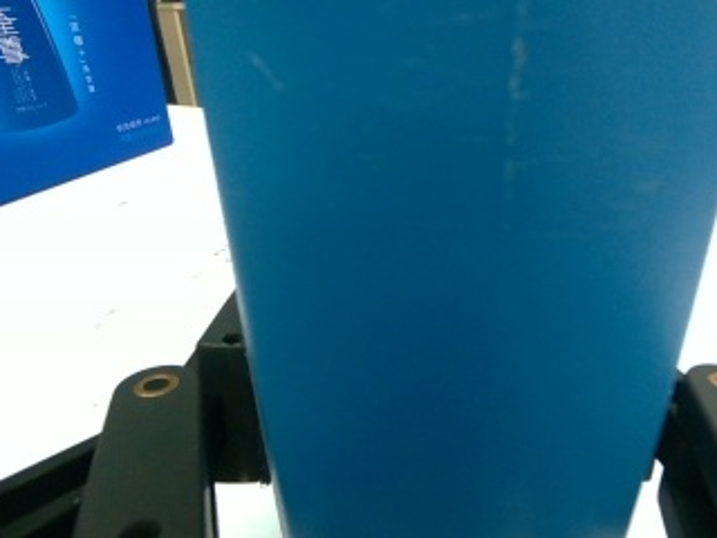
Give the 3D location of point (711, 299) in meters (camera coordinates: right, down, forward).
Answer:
(0.162, 0.014, 0.217)

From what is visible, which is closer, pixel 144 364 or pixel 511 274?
pixel 511 274

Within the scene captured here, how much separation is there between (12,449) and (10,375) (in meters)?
0.04

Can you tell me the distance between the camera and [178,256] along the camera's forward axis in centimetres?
27.5

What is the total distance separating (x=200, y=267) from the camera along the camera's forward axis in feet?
0.86

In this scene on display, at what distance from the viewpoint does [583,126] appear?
38 mm

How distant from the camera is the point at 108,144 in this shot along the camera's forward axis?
1.368 ft

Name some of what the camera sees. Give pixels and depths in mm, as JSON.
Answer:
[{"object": "open-topped box", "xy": [19, 101], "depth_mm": 347}, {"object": "bottle", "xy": [458, 225], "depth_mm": 42}]

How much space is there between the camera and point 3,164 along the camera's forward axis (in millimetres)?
348

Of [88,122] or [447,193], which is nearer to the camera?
[447,193]

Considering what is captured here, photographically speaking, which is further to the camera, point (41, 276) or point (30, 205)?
point (30, 205)

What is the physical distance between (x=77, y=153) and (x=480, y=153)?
434 mm

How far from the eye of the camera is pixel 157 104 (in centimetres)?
45.1

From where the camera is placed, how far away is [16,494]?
0.201 feet

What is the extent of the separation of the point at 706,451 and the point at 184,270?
0.24 metres

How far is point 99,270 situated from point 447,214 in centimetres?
26.8

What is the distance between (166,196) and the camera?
0.36 m

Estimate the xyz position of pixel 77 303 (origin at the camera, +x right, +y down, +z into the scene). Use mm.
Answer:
(-136, 17, 239)
